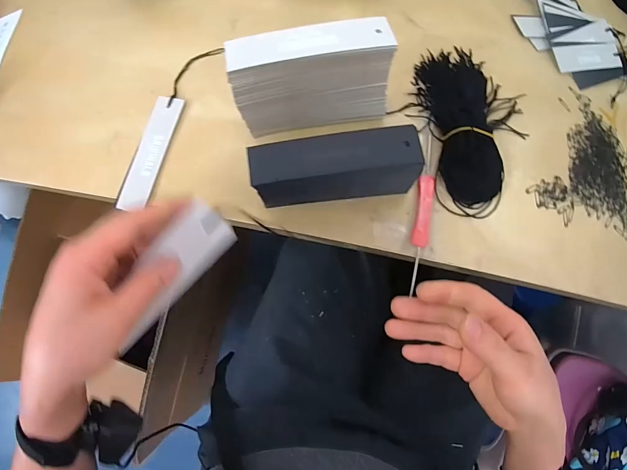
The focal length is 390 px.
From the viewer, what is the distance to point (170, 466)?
3.048 ft

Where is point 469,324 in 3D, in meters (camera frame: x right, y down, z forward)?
(0.103, 0.056, 0.231)

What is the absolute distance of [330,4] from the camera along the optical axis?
38.6cm

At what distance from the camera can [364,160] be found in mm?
261

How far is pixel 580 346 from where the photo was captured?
917 mm

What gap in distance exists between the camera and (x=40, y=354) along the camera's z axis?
0.167 metres

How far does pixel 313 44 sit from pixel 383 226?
0.162m

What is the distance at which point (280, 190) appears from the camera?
0.305 metres

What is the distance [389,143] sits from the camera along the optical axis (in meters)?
0.266

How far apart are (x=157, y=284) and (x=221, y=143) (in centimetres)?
17.2

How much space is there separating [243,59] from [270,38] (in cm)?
2.6

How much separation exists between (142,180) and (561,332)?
3.554 feet

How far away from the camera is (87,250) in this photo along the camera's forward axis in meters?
0.186

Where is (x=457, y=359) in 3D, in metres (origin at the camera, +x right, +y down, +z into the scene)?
(0.120, 0.099, 0.286)

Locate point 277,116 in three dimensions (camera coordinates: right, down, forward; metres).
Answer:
(-0.029, -0.100, 0.313)

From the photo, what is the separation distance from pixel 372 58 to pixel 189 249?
193 mm

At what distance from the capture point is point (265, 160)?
0.265 metres
